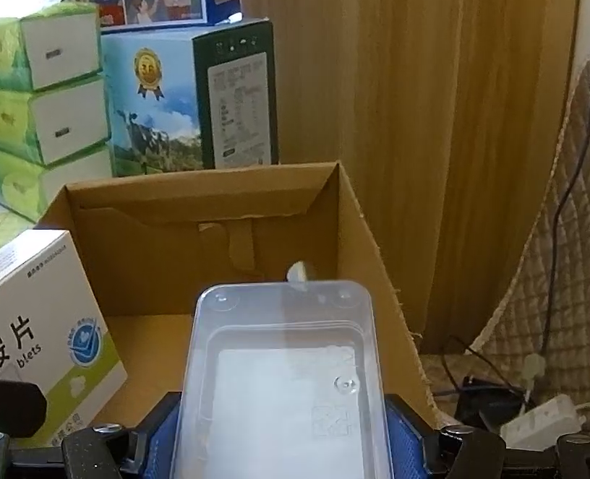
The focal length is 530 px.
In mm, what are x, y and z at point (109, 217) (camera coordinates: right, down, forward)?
(-142, -18, 399)

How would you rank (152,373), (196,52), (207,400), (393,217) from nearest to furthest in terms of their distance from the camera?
(207,400) → (152,373) → (196,52) → (393,217)

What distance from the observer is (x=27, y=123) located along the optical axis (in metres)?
0.514

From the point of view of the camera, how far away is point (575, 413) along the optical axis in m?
0.596

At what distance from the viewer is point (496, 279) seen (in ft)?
3.094

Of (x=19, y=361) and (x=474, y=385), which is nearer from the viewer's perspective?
(x=19, y=361)

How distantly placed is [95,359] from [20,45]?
0.409 m

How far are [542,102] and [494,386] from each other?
44.8 centimetres

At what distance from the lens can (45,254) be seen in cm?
18.0

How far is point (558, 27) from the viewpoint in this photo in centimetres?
71.7

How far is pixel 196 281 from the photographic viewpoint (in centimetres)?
43.5

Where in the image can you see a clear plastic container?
(284, 404)

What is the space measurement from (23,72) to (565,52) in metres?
0.752

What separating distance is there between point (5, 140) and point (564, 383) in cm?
79.5

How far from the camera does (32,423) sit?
15.4 centimetres

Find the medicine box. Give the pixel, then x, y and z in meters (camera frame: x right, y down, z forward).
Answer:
(16, 347), at (-0.094, 0.035, 0.163)

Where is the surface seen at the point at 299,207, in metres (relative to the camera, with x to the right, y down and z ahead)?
(0.004, -0.024, 0.407)

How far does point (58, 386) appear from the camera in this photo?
180mm

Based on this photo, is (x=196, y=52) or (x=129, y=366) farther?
(x=196, y=52)
